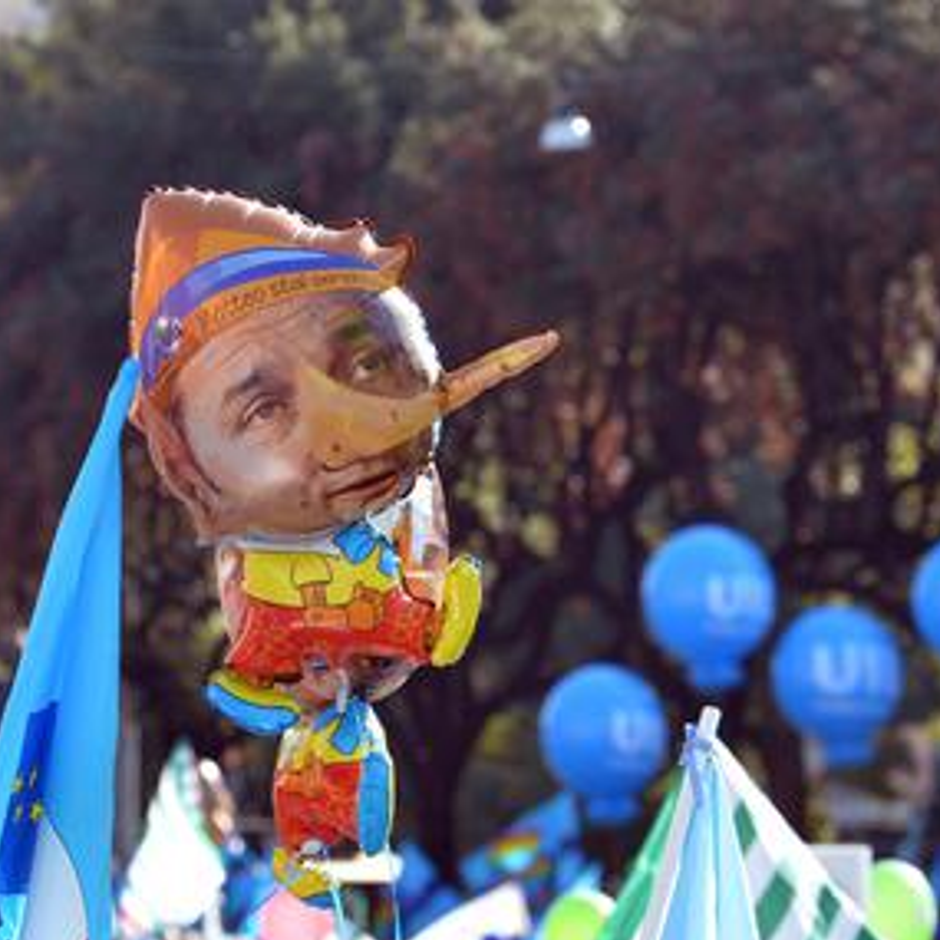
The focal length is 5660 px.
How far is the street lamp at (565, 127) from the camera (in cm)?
3450.1
